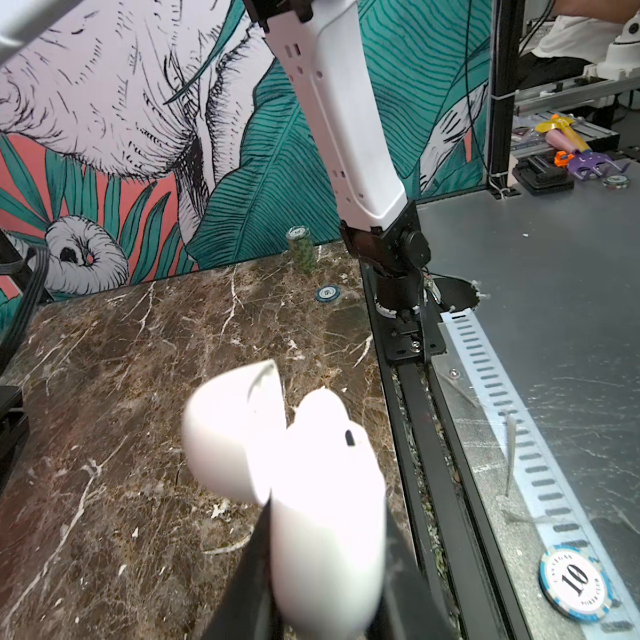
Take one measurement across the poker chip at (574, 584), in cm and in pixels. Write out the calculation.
True size ≈ 4.0 cm
Edges: (559, 611), (590, 558)
Size in the image = √((590 - 559)² + (611 - 558)²) = 61 px
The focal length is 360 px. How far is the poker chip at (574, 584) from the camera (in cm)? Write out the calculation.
Depth = focal length × true size / size in the image = 360 × 4.0 / 61 = 23.6 cm
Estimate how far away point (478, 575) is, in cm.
26.5
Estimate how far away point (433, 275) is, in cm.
54.1
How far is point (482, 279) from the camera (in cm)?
51.2
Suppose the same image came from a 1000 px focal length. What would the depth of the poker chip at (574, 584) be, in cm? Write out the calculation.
Depth = focal length × true size / size in the image = 1000 × 4.0 / 61 = 65.6 cm
